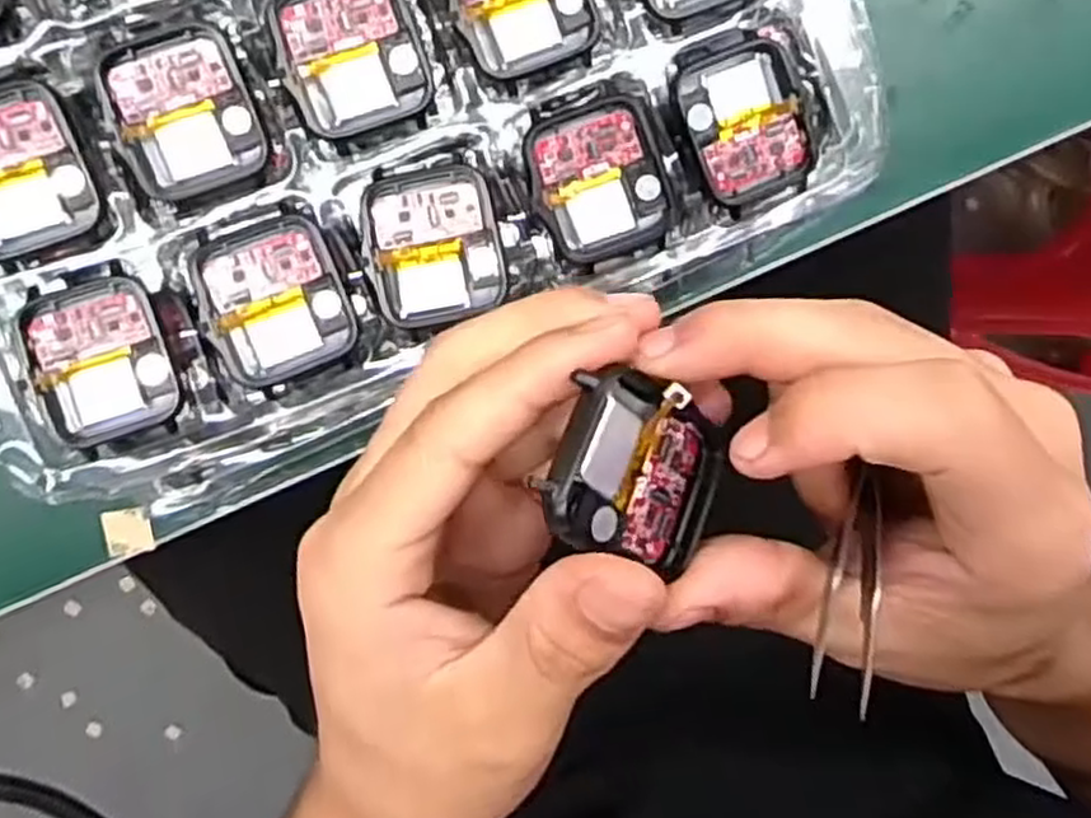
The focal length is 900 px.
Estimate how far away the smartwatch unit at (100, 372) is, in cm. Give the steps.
Opposite edges: (70, 287), (121, 437)
Actual size ≈ 4.4 cm
Size in pixels = √((121 - 70)² + (437 - 287)²) = 158 px
Distance from the camera = focal length × actual size / size in pixels = 900 × 4.4 / 158 = 25.1 cm
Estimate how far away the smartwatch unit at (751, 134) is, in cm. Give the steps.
Opposite edges: (703, 51), (755, 205)
Actual size ≈ 4.7 cm
Size in pixels = √((755 - 703)² + (205 - 51)²) = 163 px
Distance from the camera = focal length × actual size / size in pixels = 900 × 4.7 / 163 = 26.0 cm
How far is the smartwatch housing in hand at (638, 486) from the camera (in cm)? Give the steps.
Opposite edges: (634, 368), (576, 552)
Actual size ≈ 4.0 cm
Size in pixels = √((634 - 576)² + (552 - 368)²) = 193 px
Distance from the camera = focal length × actual size / size in pixels = 900 × 4.0 / 193 = 18.7 cm
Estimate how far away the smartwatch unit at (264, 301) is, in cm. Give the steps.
Opposite edges: (241, 230), (300, 375)
Actual size ≈ 4.3 cm
Size in pixels = √((300 - 241)² + (375 - 230)²) = 157 px
Distance from the camera = focal length × actual size / size in pixels = 900 × 4.3 / 157 = 24.6 cm
